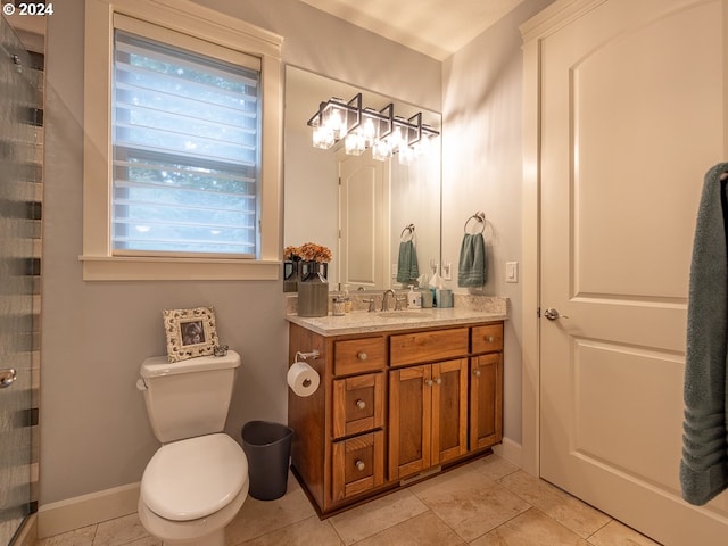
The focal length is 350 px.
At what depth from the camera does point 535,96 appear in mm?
1914

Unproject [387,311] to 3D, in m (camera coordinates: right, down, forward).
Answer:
(0.15, 0.25, 2.28)

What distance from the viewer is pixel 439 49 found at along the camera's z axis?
2.48 metres

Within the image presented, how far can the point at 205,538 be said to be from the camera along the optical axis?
1206 millimetres

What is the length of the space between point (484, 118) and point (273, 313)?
1.81 m

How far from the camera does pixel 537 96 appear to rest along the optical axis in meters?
1.91

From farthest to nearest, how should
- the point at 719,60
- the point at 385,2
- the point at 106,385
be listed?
1. the point at 385,2
2. the point at 106,385
3. the point at 719,60

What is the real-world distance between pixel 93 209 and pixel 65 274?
31 cm

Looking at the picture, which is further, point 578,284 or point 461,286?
point 461,286

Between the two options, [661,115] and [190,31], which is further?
[190,31]

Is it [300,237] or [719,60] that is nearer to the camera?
[719,60]

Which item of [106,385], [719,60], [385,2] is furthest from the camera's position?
[385,2]

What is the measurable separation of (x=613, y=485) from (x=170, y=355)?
83.1 inches

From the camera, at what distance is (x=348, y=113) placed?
215 centimetres

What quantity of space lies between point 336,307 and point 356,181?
2.77ft

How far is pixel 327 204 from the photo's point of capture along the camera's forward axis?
2.15 metres

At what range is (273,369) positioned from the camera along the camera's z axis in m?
1.96

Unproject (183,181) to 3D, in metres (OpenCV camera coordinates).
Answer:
(-0.92, -0.47, 1.78)

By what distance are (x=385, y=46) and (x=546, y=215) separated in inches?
61.5

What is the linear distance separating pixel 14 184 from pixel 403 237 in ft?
6.54

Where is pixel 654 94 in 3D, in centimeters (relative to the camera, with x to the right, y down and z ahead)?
(122, -75, 146)

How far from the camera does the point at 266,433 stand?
1926 millimetres

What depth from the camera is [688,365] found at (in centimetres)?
77
